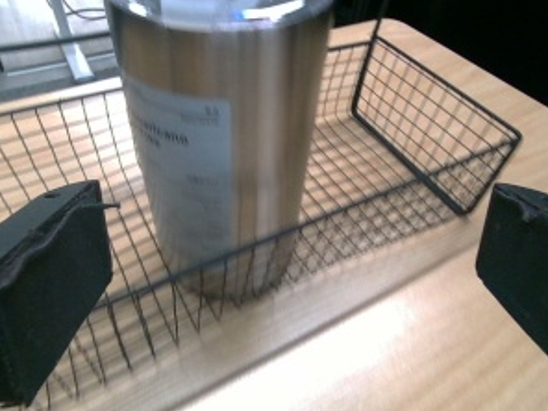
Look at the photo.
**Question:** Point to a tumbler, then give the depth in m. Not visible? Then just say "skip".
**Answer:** (217, 121), 0.15 metres

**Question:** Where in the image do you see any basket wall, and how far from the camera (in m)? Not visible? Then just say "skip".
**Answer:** (434, 112), 0.41 metres

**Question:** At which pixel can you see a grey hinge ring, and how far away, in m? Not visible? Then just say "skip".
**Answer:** skip

